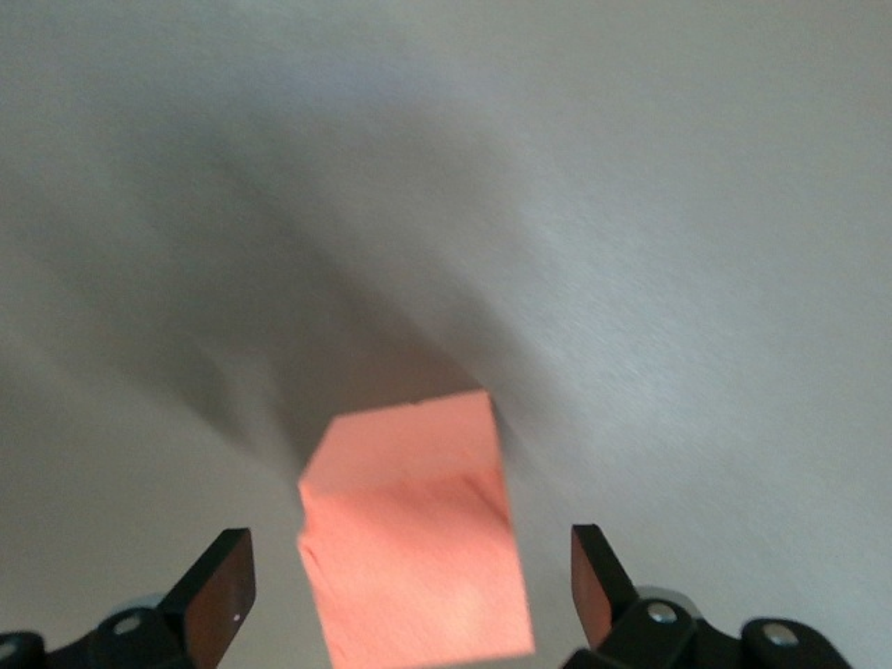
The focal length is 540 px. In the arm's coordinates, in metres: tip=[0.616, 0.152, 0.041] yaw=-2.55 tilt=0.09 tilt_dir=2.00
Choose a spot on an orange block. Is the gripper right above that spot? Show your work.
Orange block: pixel (407, 547)
Spot straight below the gripper: (413, 533)
Offset right in the picture ≈ -0.001 m
Offset up in the picture ≈ 0.006 m, after correcting for the viewing angle (in raw pixels, the point is below the landing spot)
Picture right, in the arm's axes = (cos(yaw), sin(yaw)) = (cos(-2.55), sin(-2.55)) = (-0.830, -0.558)
Picture up, in the arm's axes = (-sin(yaw), cos(yaw)) = (0.558, -0.830)
Move = offset right * picture right + offset up * picture up = -0.001 * (-0.830, -0.558) + 0.006 * (0.558, -0.830) = (0.004, -0.004) m
Target = tip + move = (0.616, 0.152) + (0.004, -0.004) = (0.620, 0.148) m
Length of the move = sqrt(0.004^2 + (-0.004)^2) = 0.006 m
Lined up (within 0.02 m)? 0.006 < 0.02, so yes
